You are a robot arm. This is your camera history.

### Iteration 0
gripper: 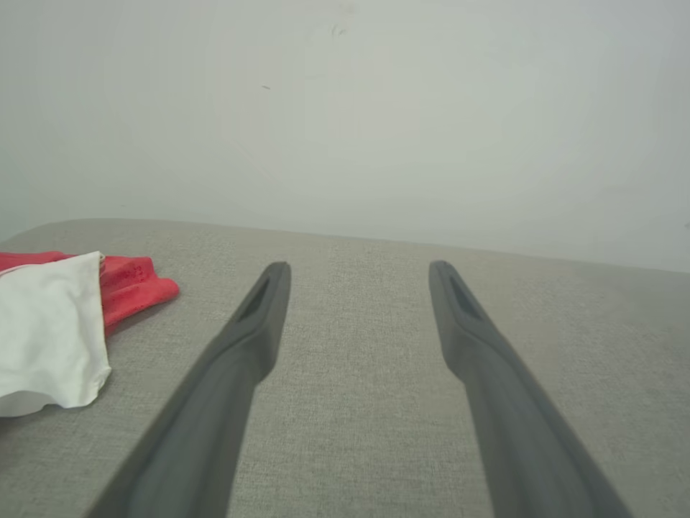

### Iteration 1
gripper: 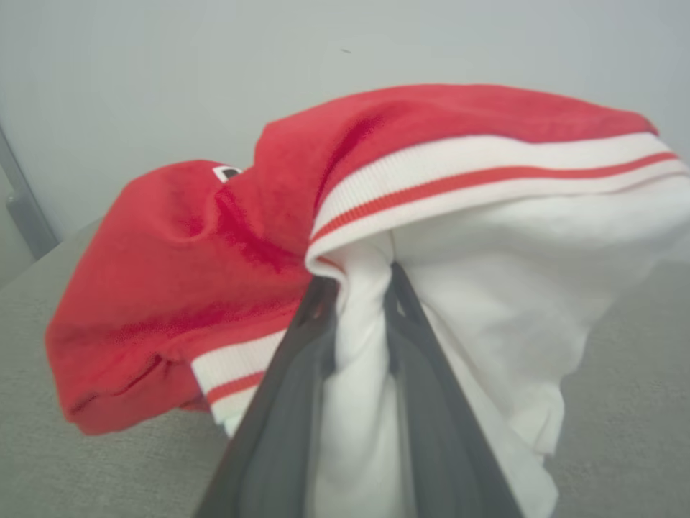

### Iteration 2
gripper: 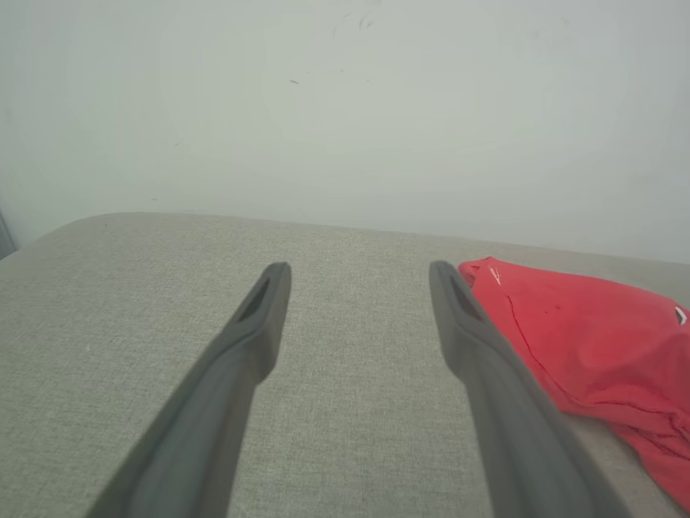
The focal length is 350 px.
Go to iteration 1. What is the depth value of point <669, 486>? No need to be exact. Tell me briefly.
The camera is 8 in from point <669, 486>.
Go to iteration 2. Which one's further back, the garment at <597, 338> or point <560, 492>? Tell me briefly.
That would be the garment at <597, 338>.
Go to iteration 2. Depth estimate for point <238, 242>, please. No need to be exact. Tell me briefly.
Close to 17 in.
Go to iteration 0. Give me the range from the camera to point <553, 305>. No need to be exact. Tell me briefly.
Looks like 14 in.
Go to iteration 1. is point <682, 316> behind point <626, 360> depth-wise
Yes.
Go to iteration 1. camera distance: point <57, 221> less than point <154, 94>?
No.
